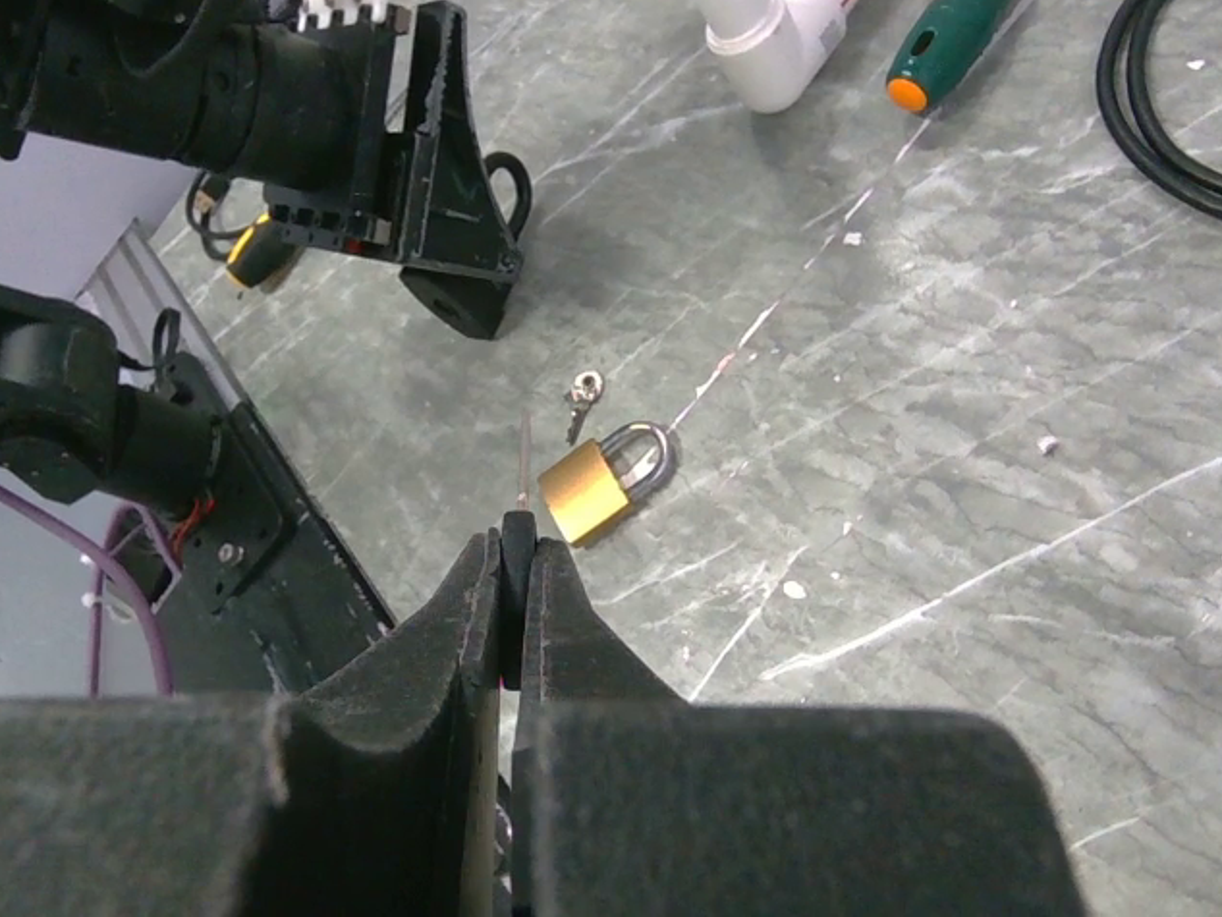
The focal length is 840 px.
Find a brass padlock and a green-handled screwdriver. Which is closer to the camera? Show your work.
Brass padlock: at (587, 497), depth ≈ 34.6 cm
Green-handled screwdriver: at (927, 49), depth ≈ 31.3 cm
Depths: 31.3 < 34.6
Closer: green-handled screwdriver
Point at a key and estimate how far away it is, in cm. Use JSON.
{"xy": [587, 385], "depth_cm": 37.9}
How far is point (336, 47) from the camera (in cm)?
30.9
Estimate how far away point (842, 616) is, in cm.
28.6
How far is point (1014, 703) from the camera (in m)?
0.250
